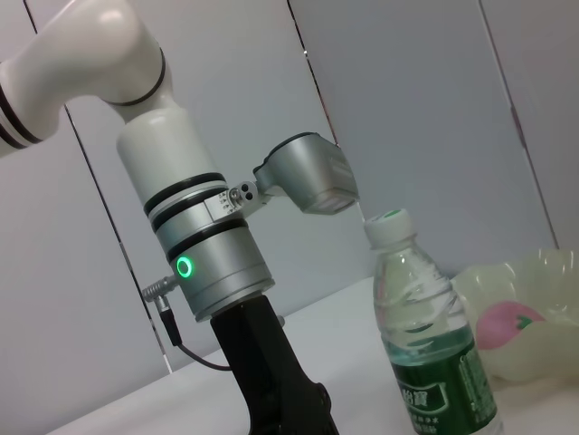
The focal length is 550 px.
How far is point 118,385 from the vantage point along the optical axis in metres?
0.831

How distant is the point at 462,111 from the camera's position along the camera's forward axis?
2.221 ft

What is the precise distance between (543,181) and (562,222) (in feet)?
0.161

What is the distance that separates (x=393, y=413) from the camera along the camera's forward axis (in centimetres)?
48.4

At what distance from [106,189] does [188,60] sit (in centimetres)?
24.4

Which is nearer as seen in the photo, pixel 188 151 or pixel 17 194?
pixel 188 151

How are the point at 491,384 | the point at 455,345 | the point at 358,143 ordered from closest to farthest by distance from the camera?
the point at 455,345, the point at 491,384, the point at 358,143

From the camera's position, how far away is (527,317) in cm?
47.1

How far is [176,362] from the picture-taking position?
0.865m

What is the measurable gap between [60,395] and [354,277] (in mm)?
507

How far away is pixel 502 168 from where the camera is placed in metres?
0.655

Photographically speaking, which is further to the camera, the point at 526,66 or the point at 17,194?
the point at 17,194

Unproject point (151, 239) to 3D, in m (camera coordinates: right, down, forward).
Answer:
(-0.225, 0.033, 0.858)

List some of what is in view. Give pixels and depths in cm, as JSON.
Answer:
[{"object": "peach", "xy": [511, 324], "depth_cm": 46.7}]

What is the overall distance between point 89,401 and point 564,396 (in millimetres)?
657

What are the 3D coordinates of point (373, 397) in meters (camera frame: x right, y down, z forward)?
(0.074, 0.171, 0.527)

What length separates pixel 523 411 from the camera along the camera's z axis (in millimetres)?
417

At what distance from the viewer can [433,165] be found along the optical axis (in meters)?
0.762
